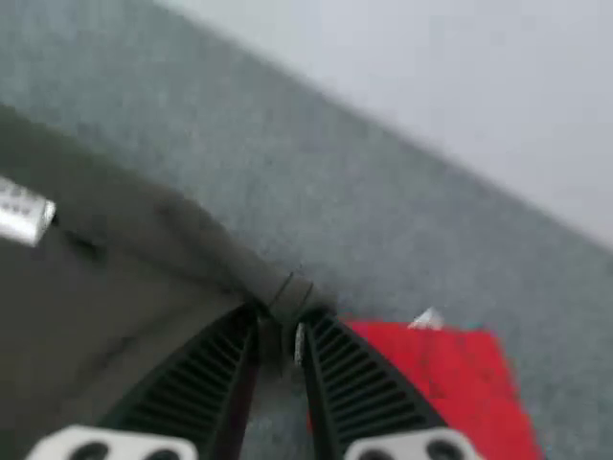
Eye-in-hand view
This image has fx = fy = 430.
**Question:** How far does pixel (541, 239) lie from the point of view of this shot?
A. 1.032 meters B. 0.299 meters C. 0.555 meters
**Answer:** C

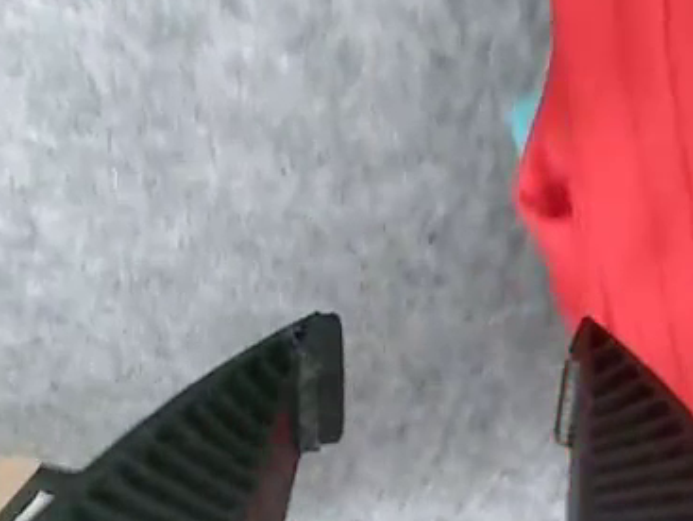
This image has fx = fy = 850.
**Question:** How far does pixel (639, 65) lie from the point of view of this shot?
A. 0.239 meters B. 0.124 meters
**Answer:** B

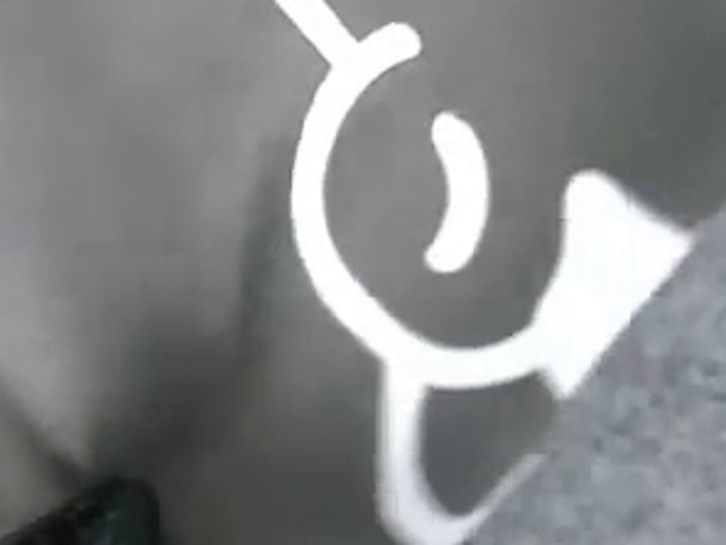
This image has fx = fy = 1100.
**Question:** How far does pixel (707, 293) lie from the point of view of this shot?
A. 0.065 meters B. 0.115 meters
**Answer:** B

